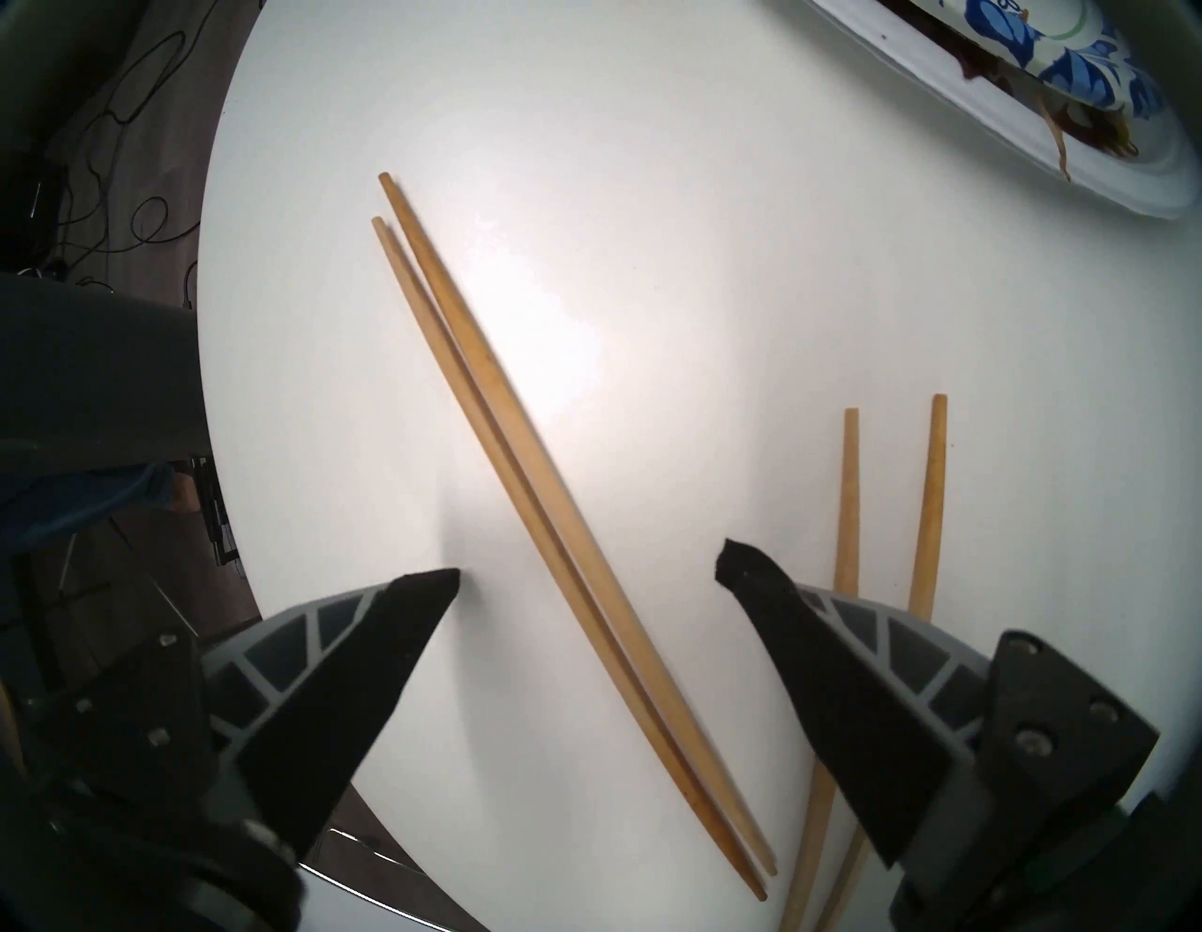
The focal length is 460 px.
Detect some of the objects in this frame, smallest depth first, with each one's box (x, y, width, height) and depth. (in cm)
1. wooden chopstick: [814, 394, 134, 538], 11.3 cm
2. wooden chopstick: [779, 408, 81, 524], 11.9 cm
3. wooden chopstick: [379, 173, 398, 703], 12.1 cm

